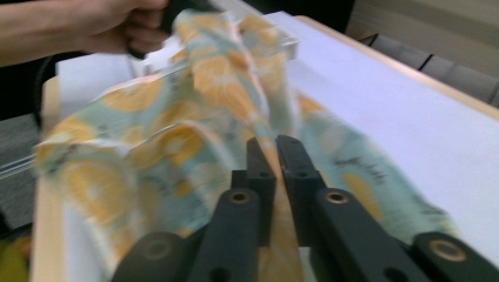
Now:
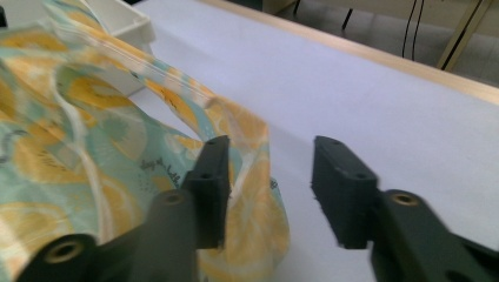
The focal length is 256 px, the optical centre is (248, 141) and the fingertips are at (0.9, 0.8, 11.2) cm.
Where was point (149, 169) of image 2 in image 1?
[338, 166]
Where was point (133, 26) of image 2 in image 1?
[286, 44]
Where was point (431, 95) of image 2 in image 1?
out of view
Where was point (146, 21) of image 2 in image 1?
[295, 42]
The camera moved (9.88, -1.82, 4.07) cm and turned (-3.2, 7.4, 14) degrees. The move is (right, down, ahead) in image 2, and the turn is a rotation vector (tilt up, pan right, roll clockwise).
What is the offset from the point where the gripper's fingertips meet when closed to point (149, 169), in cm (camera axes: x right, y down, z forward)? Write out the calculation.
In image 1: (338, 166)
Lens distortion: small
Without the rotation = (338, 166) rotated by (3.2, -7.4, -14) degrees = (304, 133)
Shift in x = 304 - 149 = 155 px
Pixels from centre = 304 - 248 = 56 px
Depth = (focal length * move right - pixels from centre * move ahead) / shift = (256 * 9.88 - 56 * 4.07) / 155 = (2529.28 - 227.92) / 155 = 2301.36 / 155 = 14.8 cm
Right of the camera = (x - centre x) * depth / focal length = (149 - 248) * 14.8 / 256 = -5.7 cm
Down from the camera = (y - centre y) * depth / focal length = (169 - 141) * 14.8 / 256 = 1.6 cm
Offset = (right, down, depth) - fingertips = (-5.7, 1.6, 14.8) - (0.9, 0.8, 11.2) = (-6.6, 0.8, 3.6) cm
Would the fingertips close on that exact spot? no
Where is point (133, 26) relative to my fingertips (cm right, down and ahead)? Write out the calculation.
In image 1: (286, 44)
Lens distortion: small
Without the rotation = (286, 44) rotated by (3.2, -7.4, -14) degrees = (227, 25)
Shift in x = 227 - 133 = 94 px
Pixels from centre = 227 - 248 = -21 px
Depth = (focal length * move right - pixels from centre * move ahead) / shift = (256 * 9.88 - (-21) * 4.07) / 94 = (2529.28 - (-85.47)) / 94 = 2614.75 / 94 = 27.8 cm
Right of the camera ~ -12.6 cm
Down from the camera ~ -12.7 cm
Offset = (right, down, depth) - fingertips = (-12.6, -12.7, 27.8) - (0.9, 0.8, 11.2) = (-13.5, -13.5, 16.6) cm
Would the fingertips close on that exact spot? no
